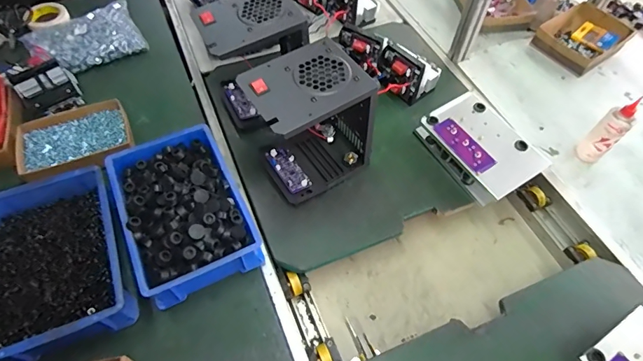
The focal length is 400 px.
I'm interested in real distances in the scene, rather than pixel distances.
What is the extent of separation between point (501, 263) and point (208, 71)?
2.762ft

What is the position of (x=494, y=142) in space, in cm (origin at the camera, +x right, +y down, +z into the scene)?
(35.5, -7.8, 81.9)

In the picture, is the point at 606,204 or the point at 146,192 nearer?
the point at 146,192

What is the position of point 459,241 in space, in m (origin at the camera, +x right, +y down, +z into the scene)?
(0.297, 0.132, 0.859)

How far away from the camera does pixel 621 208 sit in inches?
32.60

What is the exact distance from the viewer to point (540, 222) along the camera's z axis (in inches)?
34.02

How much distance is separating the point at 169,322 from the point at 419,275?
0.485 m

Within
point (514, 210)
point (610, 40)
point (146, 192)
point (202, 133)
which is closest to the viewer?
point (146, 192)

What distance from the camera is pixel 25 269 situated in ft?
2.111

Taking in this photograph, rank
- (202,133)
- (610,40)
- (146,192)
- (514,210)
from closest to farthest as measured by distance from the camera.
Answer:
(146,192) → (202,133) → (514,210) → (610,40)

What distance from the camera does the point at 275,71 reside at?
2.170 feet

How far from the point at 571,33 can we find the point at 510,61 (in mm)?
227

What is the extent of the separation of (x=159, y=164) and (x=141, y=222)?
0.127 meters

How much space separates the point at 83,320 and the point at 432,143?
2.386 feet

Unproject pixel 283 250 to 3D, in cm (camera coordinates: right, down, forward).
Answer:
(-7.3, 13.4, 75.8)

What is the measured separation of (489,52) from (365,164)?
1.745ft

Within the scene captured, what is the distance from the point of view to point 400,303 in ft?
2.582

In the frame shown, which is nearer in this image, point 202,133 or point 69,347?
point 69,347

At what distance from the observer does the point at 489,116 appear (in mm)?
853

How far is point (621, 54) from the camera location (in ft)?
3.671

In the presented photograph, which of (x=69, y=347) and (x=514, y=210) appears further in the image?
(x=514, y=210)

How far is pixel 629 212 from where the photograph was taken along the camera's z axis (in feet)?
2.700

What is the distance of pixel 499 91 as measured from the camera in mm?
1011
